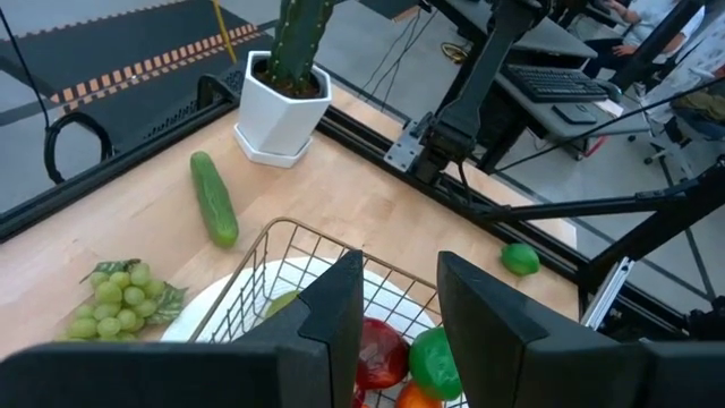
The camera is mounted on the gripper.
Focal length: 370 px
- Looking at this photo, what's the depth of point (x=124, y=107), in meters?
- I'd say 1.672 m.
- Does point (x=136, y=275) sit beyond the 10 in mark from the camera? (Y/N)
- Y.
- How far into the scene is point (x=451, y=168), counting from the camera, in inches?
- Point (x=451, y=168) sits about 30.4 in away.
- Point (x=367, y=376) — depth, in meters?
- Roughly 0.365 m.
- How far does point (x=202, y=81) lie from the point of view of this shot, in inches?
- Depth: 26.0 in.
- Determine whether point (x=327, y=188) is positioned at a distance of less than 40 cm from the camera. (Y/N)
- N.
